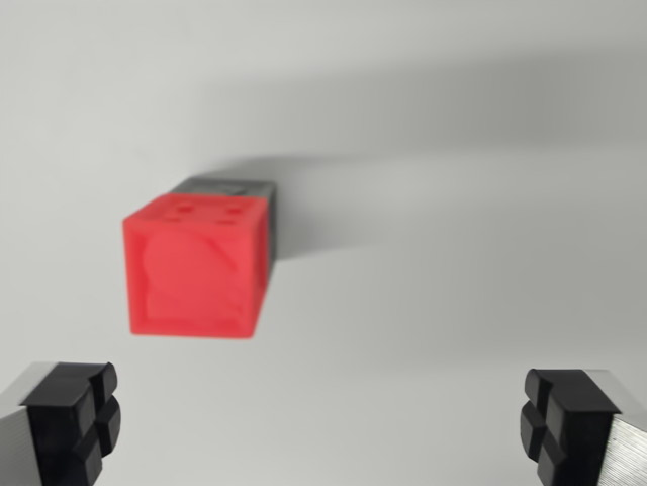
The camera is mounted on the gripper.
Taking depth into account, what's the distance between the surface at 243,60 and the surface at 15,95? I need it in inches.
around 5.5 in

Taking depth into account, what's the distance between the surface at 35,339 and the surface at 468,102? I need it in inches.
around 12.9 in

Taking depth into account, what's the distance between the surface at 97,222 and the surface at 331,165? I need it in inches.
around 6.1 in

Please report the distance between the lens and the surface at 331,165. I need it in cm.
around 31.8 cm

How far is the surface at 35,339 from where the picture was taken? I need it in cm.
around 35.8 cm

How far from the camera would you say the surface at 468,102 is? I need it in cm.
around 30.6 cm

